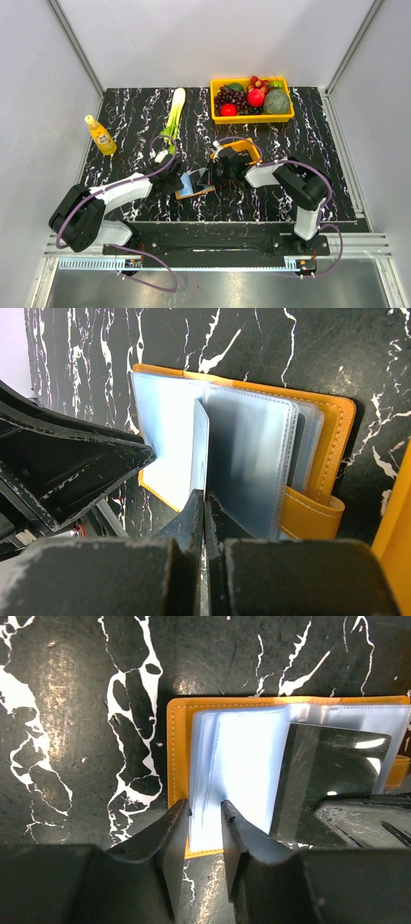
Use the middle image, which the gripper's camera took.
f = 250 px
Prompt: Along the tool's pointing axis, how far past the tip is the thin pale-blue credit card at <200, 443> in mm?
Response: 24 mm.

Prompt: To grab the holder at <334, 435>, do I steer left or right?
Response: Right.

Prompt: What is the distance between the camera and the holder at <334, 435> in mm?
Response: 101 mm.

